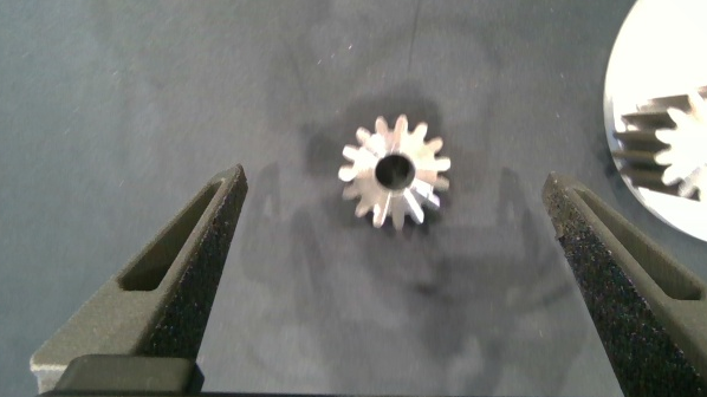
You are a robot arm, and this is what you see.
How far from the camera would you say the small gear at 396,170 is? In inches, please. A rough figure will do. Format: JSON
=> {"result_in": 6}
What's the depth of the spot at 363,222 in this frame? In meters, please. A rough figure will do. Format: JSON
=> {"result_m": 0.17}
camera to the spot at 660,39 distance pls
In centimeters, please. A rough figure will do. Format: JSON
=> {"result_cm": 15}
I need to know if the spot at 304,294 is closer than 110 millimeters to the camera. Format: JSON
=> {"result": false}
